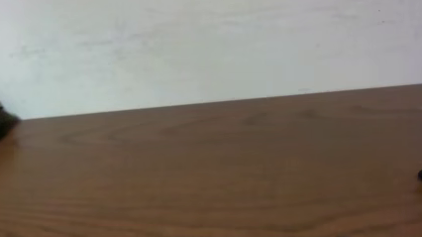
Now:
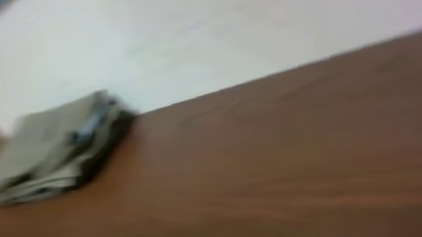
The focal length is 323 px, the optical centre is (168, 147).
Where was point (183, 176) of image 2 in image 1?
[57, 191]
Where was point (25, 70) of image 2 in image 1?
out of view
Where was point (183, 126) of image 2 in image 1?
[66, 140]
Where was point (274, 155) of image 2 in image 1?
[149, 182]
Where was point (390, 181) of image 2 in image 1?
[239, 218]
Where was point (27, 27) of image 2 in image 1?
out of view
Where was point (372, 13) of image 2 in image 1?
[246, 74]
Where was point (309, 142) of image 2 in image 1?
[181, 174]
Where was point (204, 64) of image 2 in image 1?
[98, 83]
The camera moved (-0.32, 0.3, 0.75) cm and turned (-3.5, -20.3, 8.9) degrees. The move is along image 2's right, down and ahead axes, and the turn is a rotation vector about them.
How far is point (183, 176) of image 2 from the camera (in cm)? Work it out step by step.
In image 1: (57, 191)
Lens distortion: small
Corrected for the turn = (57, 191) rotated by (3.5, 20.3, -8.9) degrees = (182, 176)
Disparity in x = 182 − 183 = -1 px, too small to triangulate
Depth by eye ≈ 46.5 cm
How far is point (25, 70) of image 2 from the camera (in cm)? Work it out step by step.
In image 1: out of view, so can't triangulate
Depth by eye ≈ 83.5 cm
